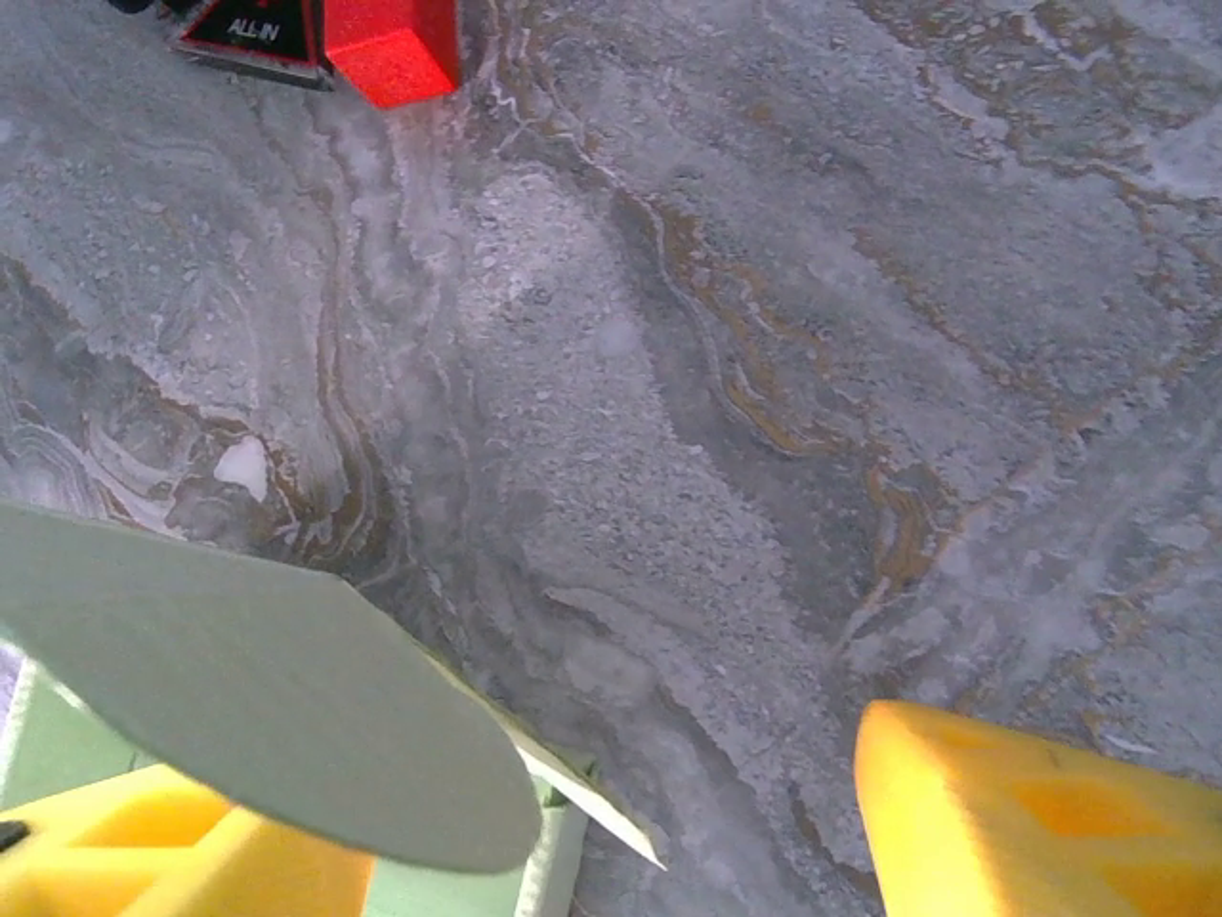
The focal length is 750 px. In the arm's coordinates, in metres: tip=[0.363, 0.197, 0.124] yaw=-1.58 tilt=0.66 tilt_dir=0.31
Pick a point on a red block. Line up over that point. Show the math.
Red block: at (392, 48)
Going straight down, the gripper lands at: (718, 663)
Error right in the image: about -0.083 m
Error up in the image: about 0.174 m
Image right, in the arm's axes = (cos(yaw), sin(yaw)) = (cos(-1.58), sin(-1.58)) = (-0.009, -1.000)
Image up, in the arm's axes = (-sin(yaw), cos(yaw)) = (1.000, -0.009)
Move = error right * image right + error up * image up = -0.083 * (-0.009, -1.000) + 0.174 * (1.000, -0.009) = (0.175, 0.081) m
Target = tip + move = (0.363, 0.197) + (0.175, 0.081) = (0.538, 0.278) m
Distance to move = sqrt(0.175^2 + 0.081^2) = 0.193 m
Lined up before moving (within 0.02 m)? 0.193 >= 0.02, so no
